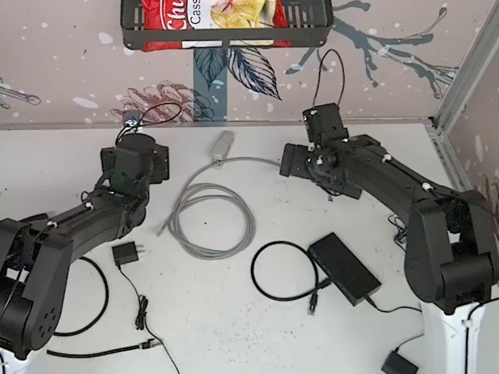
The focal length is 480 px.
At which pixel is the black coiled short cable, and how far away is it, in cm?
(312, 296), 93.0 cm
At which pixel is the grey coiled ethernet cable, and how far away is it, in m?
(186, 193), 1.083 m
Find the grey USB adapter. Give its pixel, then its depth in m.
(222, 147), 1.149 m
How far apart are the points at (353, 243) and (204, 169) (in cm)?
36.8
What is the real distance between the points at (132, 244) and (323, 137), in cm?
44.2
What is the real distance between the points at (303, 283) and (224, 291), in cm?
15.8
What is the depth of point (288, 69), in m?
1.169
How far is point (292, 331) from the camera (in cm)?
89.2
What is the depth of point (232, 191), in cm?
108.9
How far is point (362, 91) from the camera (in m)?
1.215
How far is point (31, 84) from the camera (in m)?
1.186
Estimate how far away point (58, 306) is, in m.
0.549
